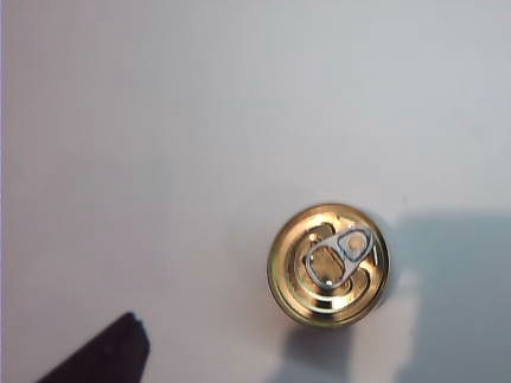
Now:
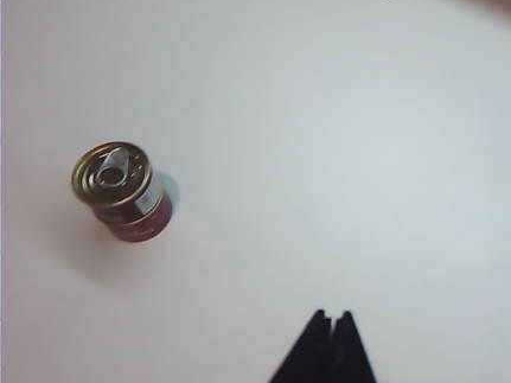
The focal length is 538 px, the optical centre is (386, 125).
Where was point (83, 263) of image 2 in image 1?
out of view
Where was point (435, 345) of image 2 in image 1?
[383, 153]
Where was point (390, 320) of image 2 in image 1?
[315, 135]
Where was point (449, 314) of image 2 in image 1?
[397, 109]
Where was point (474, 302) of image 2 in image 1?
[430, 86]
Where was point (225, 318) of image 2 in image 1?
[85, 182]
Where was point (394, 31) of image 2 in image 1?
out of view
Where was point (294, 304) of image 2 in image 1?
[177, 143]
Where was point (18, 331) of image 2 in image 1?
out of view
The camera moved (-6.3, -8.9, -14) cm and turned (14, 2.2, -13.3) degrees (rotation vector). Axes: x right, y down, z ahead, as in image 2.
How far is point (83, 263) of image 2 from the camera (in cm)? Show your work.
In image 1: out of view, so can't triangulate
Estimated depth ≈ 43.4 cm
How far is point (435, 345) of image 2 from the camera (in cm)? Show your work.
In image 1: (383, 153)
Lens distortion: small
With the camera's turn undone = (383, 153) rotated by (-14, -2.2, 13.3) degrees = (339, 284)
Parallax in x = 339 - 435 = -96 px
Pixels from centre = 339 - 386 = -47 px
Depth = (focal length * move right - pixels from centre * move ahead) / parallax = (538 * (-6.3) - (-47) * (-14)) / (-96) = (-3389.4 - 658) / (-96) = -4047.4 / (-96) = 42.2 cm
